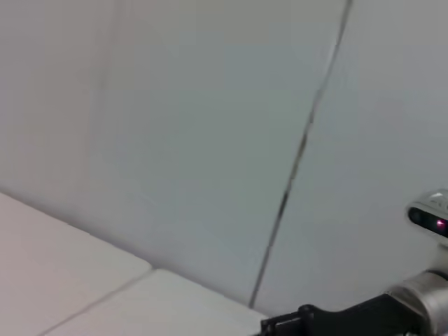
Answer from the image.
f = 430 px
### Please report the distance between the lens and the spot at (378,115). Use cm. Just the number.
62.0

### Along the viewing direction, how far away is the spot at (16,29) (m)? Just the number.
0.797

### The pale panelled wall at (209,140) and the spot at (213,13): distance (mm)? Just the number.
202

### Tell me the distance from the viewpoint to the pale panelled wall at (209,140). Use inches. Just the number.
27.8

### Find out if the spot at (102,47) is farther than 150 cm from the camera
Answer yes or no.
no

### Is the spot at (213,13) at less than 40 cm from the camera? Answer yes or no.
no

